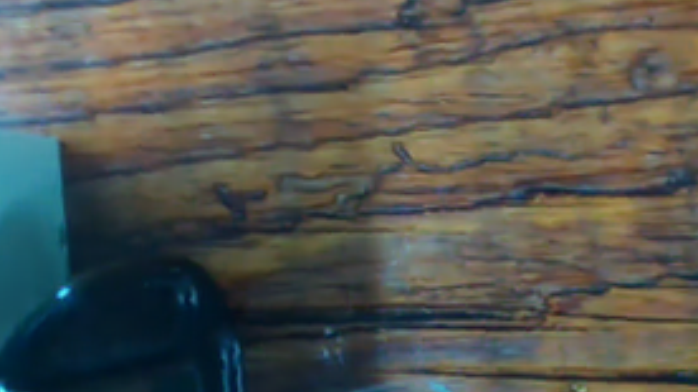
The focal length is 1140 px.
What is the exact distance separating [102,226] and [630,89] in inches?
6.04

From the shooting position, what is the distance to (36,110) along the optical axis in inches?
13.13

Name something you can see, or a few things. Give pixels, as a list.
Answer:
- black C-clamp [135,324]

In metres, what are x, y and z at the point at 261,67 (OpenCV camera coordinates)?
(-0.024, -0.036, 0.324)

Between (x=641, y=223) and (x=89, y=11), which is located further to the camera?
(x=89, y=11)

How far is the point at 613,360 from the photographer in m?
0.312

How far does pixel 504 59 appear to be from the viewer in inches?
12.38

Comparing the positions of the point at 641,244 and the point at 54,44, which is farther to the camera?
the point at 54,44

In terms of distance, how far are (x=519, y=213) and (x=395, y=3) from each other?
0.067 m

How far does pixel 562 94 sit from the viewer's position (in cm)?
31.3

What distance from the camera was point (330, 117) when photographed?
32.2 centimetres

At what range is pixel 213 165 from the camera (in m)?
0.327

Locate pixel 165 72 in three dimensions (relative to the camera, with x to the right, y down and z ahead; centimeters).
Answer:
(-5.1, -3.4, 32.8)

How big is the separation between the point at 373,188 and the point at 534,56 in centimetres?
5.7

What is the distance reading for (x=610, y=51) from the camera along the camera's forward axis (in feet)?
1.018

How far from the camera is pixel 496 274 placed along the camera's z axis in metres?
0.316

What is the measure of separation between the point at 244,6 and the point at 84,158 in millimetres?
62
